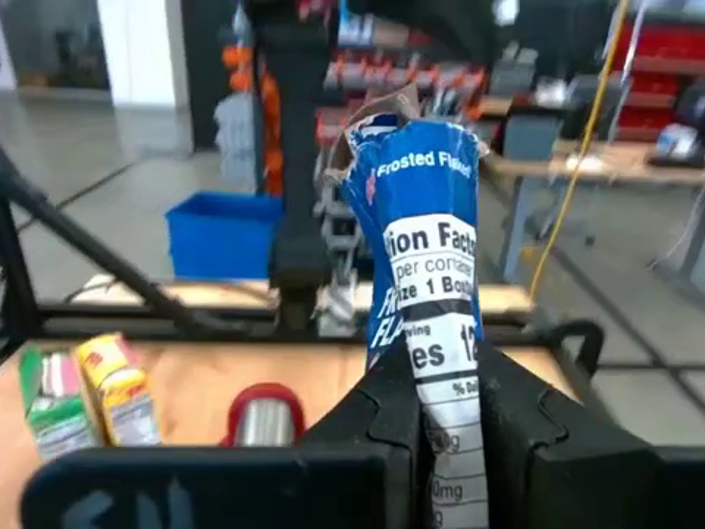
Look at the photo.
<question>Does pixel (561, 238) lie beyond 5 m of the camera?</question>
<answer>No.</answer>
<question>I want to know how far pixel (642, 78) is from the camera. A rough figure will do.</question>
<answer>It's about 414 cm away.</answer>
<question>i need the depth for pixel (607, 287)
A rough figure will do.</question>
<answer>About 264 cm from the camera.</answer>
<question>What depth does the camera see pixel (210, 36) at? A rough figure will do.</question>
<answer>It's 398 cm away.</answer>
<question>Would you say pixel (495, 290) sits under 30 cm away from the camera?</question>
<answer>No.</answer>
